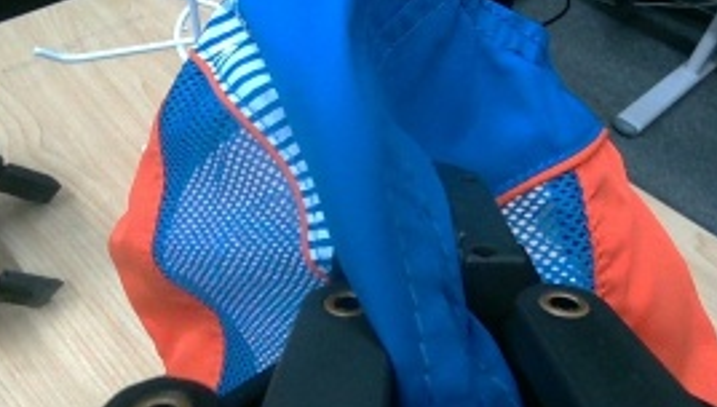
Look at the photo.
Operator: How far back from the lens is pixel (x=124, y=188) in centimeters? A rough figure will do.
Robot: 47 centimetres.
Operator: Please give distance of pixel (x=177, y=57) from pixel (x=648, y=28). Use centimeters. A rough figure will do.
Robot: 162 centimetres.
Operator: From the camera's viewpoint, is pixel (x=41, y=370) closer in than pixel (x=177, y=57)? Yes or no?
Robot: Yes.
Operator: Which is more close to camera, pixel (x=515, y=73) or pixel (x=648, y=28)?
Robot: Pixel (x=515, y=73).
